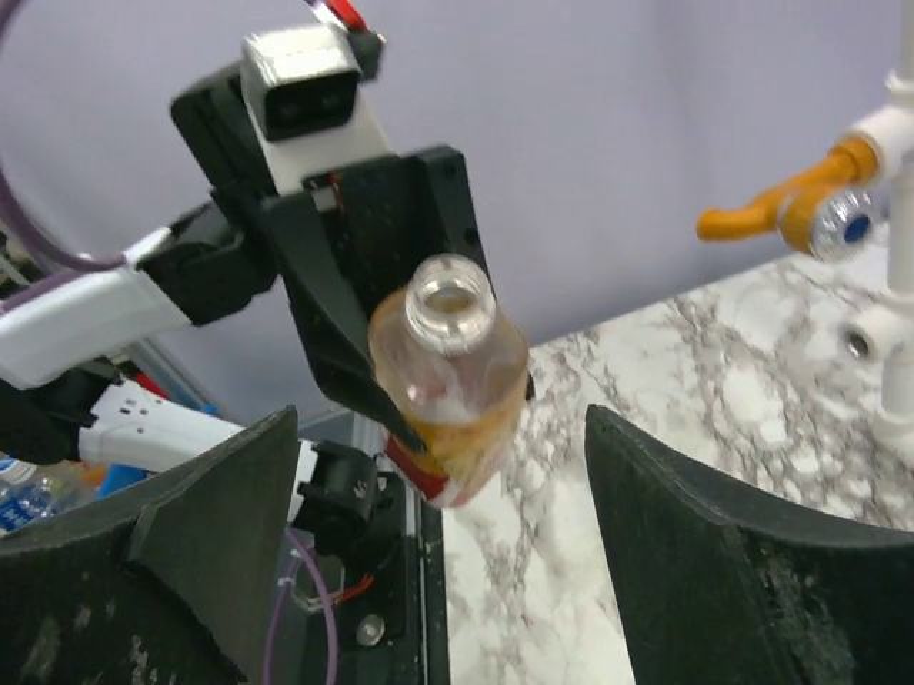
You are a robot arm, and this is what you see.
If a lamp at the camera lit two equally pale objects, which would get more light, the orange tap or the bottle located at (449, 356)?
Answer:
The bottle
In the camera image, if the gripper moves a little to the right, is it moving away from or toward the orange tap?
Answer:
Toward
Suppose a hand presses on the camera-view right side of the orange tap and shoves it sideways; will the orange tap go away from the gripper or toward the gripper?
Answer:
Toward the gripper
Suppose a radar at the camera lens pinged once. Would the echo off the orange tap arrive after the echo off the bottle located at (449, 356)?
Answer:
Yes
